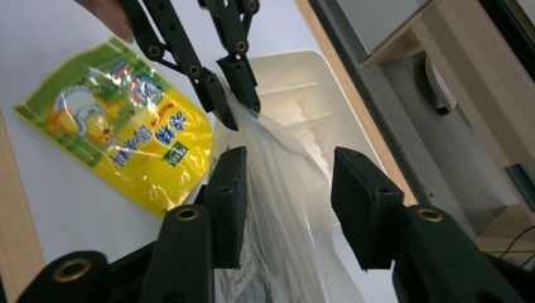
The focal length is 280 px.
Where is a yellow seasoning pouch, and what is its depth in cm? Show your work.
Position in the image: (105, 106)
Endpoints: (58, 69), (199, 180)
Apparent span = √((199 - 58)² + (180 - 69)²) = 179 px
True span ≈ 20.1 cm
Depth = focal length × true span / apparent span = 280 × 20.1 / 179 = 31.4 cm
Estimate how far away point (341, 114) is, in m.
0.402
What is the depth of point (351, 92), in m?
0.568
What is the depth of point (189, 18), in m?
0.444
